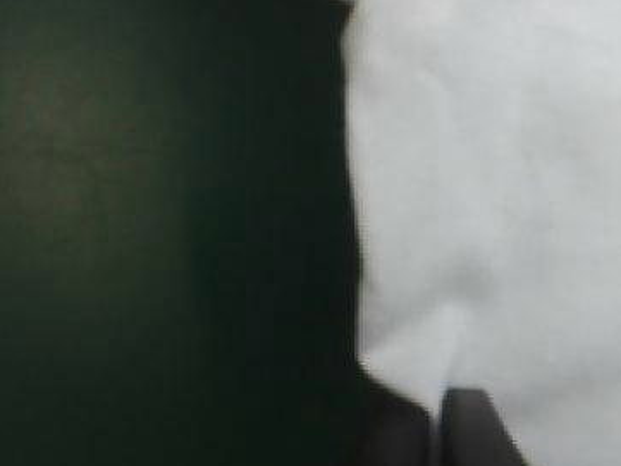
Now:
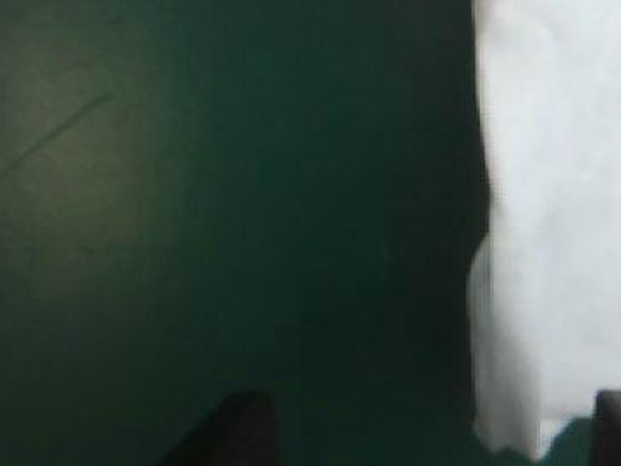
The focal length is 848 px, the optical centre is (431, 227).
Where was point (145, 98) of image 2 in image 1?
[34, 215]
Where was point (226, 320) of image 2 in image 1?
[161, 442]
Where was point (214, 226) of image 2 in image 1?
[132, 343]
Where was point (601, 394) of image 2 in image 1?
on the gripper
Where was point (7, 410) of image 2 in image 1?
out of view
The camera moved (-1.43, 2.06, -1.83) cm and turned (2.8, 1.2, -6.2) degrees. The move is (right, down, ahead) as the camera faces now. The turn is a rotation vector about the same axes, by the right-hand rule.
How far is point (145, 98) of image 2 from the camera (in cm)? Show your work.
Match in image 1: (34, 215)
Lens distortion: small
Corrected for the turn = (34, 215) rotated by (-2.8, -1.2, 6.2) degrees = (14, 212)
Parallax in x = 14 - 145 = -131 px
Pixels from centre = 14 - 431 = -417 px
Depth = (focal length · move right - pixels from centre · move ahead) / parallax = (848 · (-1.43) - (-417) · (-1.83)) / (-131) = (-1212.64 - 763.11) / (-131) = -1975.75 / (-131) = 15.1 cm
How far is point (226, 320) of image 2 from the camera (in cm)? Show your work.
Match in image 1: (161, 442)
Lens distortion: small
Corrected for the turn = (161, 442) rotated by (-2.8, -1.2, 6.2) degrees = (113, 456)
Parallax in y = 456 - 320 = 136 px
Pixels from centre = 456 - 227 = 229 px
Depth = (focal length · move down - pixels from centre · move ahead) / parallax = (848 · 2.06 - 229 · (-1.83)) / 136 = (1746.88 - (-419.07)) / 136 = 2165.95 / 136 = 15.9 cm
